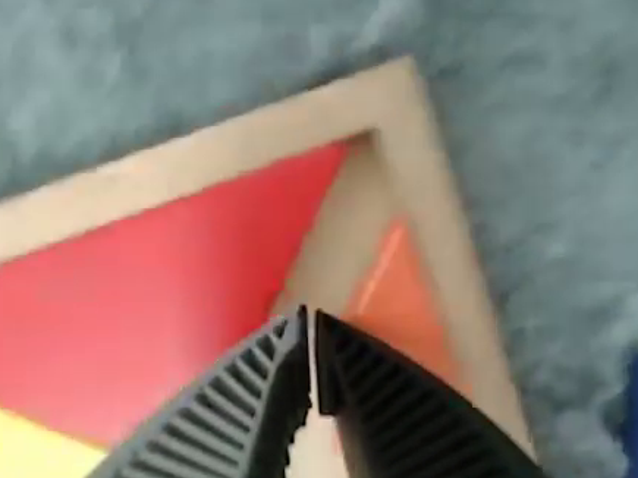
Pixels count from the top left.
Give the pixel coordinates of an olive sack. Can't see any olive sack.
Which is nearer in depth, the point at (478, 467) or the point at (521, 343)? The point at (478, 467).
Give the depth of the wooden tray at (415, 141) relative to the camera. Approx. 0.12 m.
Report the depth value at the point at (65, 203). Approx. 0.12 m.
